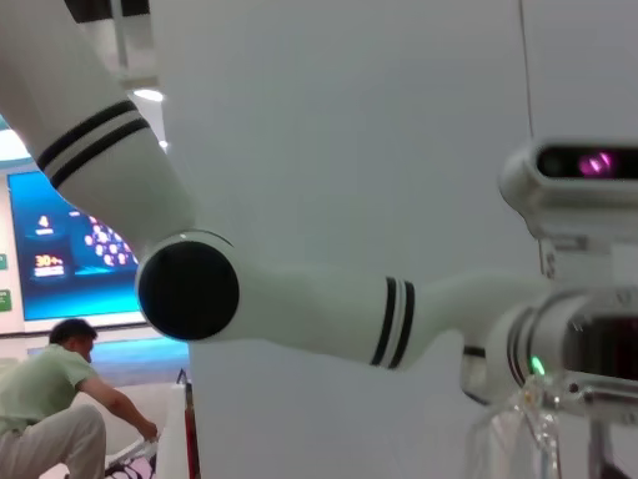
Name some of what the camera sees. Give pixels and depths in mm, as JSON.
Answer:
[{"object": "blue display screen", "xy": [61, 248], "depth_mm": 4850}]

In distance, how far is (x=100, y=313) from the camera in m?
4.852

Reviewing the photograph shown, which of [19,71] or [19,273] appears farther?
[19,273]

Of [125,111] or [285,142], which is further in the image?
[285,142]

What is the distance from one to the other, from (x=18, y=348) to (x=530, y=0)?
15.453 ft

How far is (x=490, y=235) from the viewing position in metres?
0.786

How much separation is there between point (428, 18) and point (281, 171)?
0.219m

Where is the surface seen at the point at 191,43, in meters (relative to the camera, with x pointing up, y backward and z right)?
(0.213, -0.827, -0.138)

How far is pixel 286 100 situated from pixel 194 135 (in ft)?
0.358

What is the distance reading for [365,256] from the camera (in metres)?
0.812

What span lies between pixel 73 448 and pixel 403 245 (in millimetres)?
2000

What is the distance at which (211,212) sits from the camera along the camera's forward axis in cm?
83.5

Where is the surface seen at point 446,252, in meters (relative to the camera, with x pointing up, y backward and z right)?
(-0.014, -0.797, 0.134)

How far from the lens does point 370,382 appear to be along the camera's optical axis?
830 millimetres

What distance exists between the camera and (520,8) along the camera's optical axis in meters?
0.768

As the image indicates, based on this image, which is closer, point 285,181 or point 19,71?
point 19,71

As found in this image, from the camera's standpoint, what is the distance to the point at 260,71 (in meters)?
0.817

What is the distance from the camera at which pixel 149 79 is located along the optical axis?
3486 millimetres
